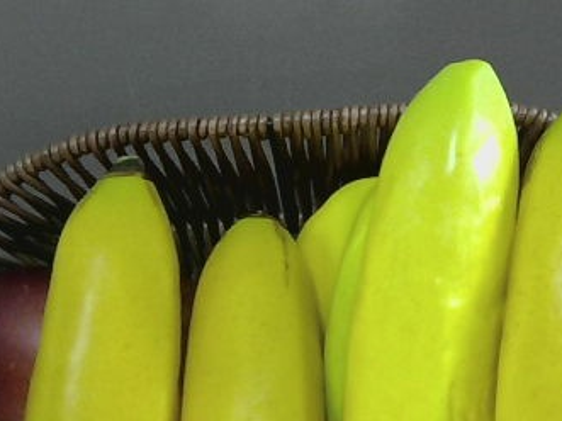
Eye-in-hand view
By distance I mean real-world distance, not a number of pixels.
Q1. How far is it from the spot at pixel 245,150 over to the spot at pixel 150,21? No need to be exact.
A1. roughly 7 centimetres

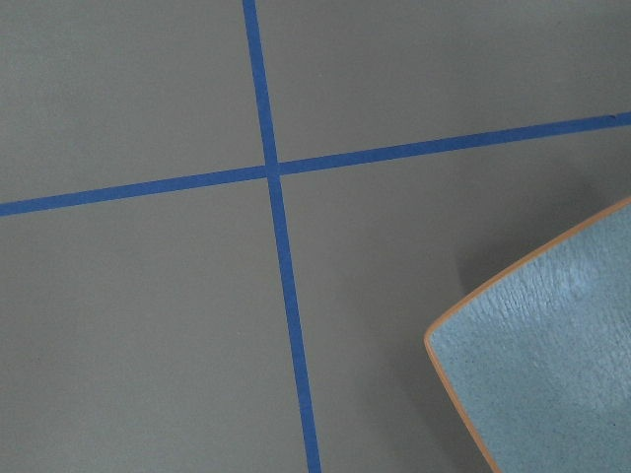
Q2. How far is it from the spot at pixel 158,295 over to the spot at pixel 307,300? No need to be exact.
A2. roughly 12 centimetres

